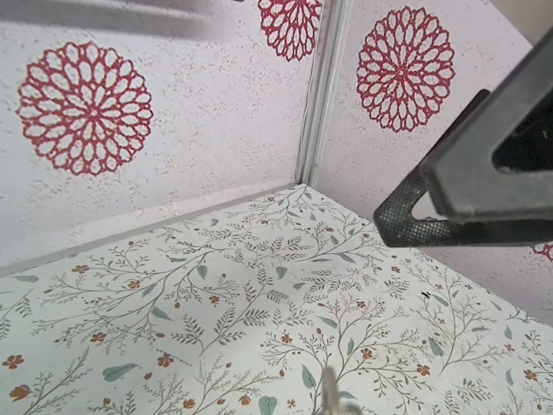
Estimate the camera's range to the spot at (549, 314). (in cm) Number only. 58.6
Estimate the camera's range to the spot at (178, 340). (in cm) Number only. 44.3
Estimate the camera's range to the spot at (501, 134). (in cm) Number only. 8.6
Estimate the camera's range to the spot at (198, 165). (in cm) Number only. 71.7
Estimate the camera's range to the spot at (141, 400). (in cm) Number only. 37.4
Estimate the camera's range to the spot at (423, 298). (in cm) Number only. 56.1
